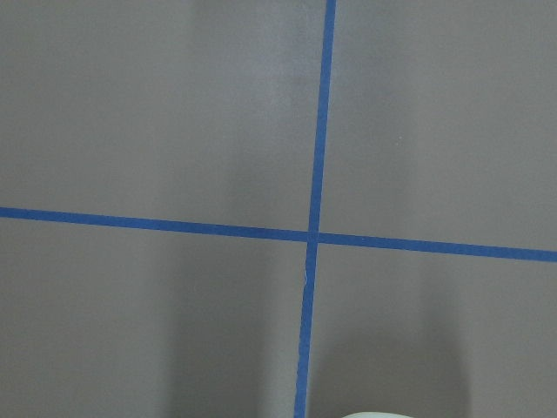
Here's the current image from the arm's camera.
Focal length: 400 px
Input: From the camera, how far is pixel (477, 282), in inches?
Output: It's about 14.6 inches away.
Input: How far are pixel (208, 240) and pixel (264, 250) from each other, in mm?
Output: They're about 55 millimetres apart.
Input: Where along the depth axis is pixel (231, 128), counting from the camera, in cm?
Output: 40.2 centimetres, roughly.
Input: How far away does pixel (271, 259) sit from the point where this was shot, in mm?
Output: Pixel (271, 259) sits about 382 millimetres away.
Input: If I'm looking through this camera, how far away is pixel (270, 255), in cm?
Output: Around 38.3 centimetres.
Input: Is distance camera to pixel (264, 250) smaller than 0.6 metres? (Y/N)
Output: Y
